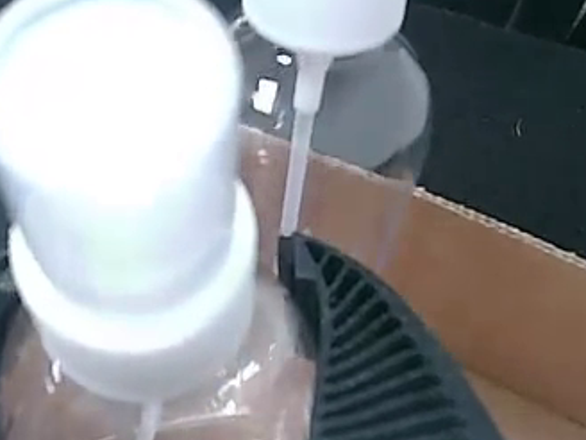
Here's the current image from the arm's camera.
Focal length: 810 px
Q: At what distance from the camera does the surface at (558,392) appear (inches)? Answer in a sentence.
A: Looking through the camera, the surface at (558,392) is about 7.5 inches away.
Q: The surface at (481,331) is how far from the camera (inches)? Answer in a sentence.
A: From where the picture was taken, the surface at (481,331) is about 7.5 inches away.
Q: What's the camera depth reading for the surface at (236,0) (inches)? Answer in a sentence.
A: The surface at (236,0) sits 10.4 inches from the camera.
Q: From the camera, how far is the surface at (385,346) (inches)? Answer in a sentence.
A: In camera coordinates, the surface at (385,346) has a depth of 4.3 inches.
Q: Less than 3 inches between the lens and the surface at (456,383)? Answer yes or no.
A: No
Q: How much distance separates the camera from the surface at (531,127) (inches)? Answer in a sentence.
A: Measured from the camera, the surface at (531,127) is 9.6 inches away.
